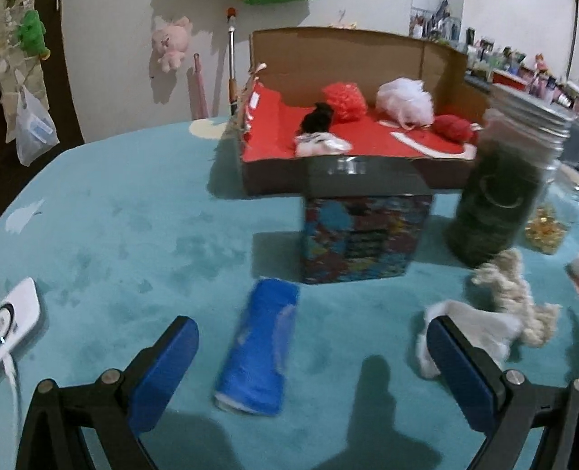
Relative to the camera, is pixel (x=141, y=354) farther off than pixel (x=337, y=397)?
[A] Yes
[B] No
[B] No
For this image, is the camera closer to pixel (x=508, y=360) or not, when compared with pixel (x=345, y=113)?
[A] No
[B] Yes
[B] Yes
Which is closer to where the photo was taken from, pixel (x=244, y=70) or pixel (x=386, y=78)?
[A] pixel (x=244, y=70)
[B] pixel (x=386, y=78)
[B] pixel (x=386, y=78)
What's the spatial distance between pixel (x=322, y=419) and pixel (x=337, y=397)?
1.4 cm
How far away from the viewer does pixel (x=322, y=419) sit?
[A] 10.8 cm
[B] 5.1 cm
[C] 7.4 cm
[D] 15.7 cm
[A] 10.8 cm
